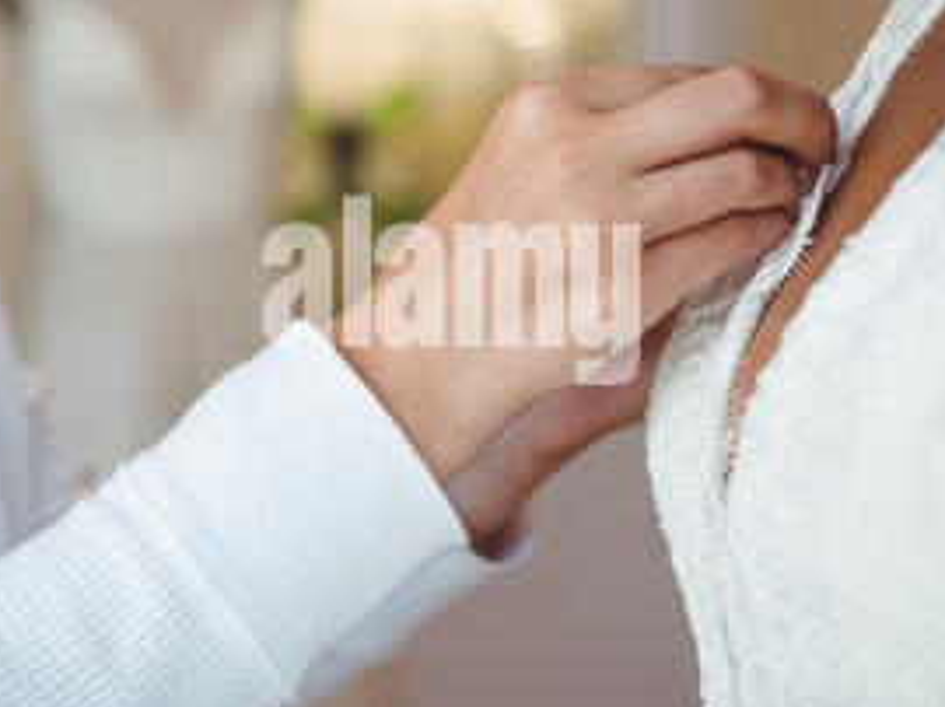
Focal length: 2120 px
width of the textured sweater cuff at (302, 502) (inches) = 4
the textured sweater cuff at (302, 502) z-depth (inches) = 24
